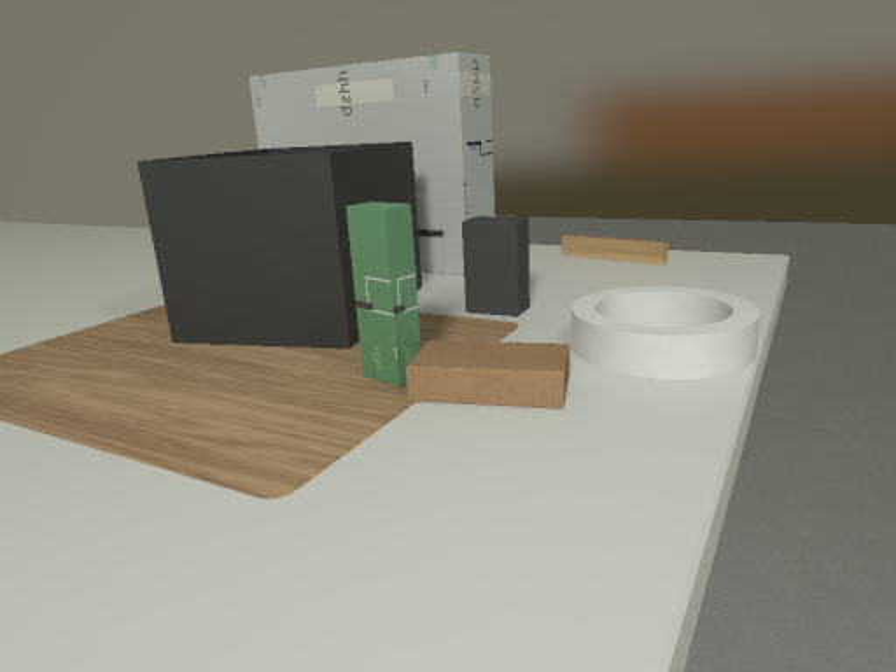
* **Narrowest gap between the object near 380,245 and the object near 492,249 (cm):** 11.8 cm
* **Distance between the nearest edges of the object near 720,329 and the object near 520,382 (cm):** 2.3 cm
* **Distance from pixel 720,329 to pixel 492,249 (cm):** 17.0 cm
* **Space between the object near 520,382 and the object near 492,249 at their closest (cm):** 11.1 cm
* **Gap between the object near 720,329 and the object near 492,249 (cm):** 5.6 cm
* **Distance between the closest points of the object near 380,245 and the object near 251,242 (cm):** 4.5 cm
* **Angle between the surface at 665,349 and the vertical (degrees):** 0°
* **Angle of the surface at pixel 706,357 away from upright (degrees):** 0°
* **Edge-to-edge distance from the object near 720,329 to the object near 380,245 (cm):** 9.2 cm
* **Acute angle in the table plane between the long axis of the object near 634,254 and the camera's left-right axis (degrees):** 41°
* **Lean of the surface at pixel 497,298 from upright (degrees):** 0°
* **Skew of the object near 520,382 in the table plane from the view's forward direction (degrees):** 75°
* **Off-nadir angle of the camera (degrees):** 72°
